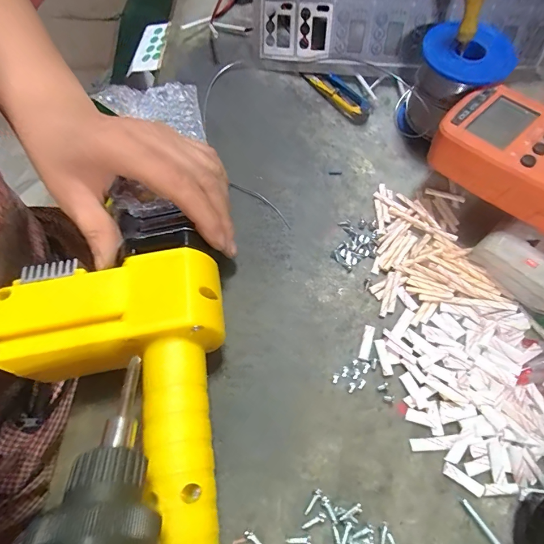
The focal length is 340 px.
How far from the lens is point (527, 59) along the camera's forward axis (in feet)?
1.014

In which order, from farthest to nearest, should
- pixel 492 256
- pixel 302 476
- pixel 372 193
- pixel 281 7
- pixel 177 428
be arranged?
pixel 281 7, pixel 372 193, pixel 492 256, pixel 302 476, pixel 177 428

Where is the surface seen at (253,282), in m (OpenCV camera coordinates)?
(-0.012, 0.008, 0.242)

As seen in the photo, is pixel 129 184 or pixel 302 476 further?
pixel 129 184

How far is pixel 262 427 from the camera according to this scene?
7.89 inches

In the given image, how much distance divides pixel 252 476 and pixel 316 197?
198 millimetres

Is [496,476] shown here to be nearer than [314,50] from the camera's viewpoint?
Yes

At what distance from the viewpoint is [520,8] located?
0.286 m

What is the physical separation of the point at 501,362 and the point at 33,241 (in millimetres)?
349

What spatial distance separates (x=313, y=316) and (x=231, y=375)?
0.066 m

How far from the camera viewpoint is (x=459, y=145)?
0.218 m

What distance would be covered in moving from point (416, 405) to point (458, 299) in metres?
0.078

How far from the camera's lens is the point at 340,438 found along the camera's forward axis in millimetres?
197

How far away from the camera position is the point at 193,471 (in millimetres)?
156

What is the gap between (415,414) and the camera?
0.655 ft

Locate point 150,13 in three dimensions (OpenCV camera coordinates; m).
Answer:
(-0.536, -1.146, 1.615)

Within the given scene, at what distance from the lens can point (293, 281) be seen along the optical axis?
24.1 centimetres

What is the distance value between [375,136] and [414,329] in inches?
6.82

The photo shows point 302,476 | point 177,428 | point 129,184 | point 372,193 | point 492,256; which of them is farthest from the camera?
point 372,193

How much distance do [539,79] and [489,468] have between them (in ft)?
1.171

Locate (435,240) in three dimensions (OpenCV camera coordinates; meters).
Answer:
(0.119, -0.022, 0.245)

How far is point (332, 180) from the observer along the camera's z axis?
11.02 inches

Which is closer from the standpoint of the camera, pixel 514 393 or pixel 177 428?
pixel 177 428
